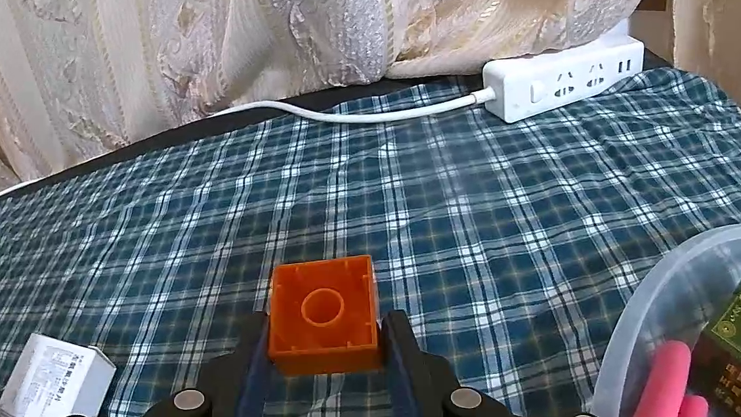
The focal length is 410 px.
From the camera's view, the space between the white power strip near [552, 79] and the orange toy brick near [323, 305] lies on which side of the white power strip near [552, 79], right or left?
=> left
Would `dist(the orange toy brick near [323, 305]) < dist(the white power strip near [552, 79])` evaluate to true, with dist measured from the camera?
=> yes
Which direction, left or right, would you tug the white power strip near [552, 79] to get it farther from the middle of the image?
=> right
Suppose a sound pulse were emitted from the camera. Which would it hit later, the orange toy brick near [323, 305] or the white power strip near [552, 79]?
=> the white power strip
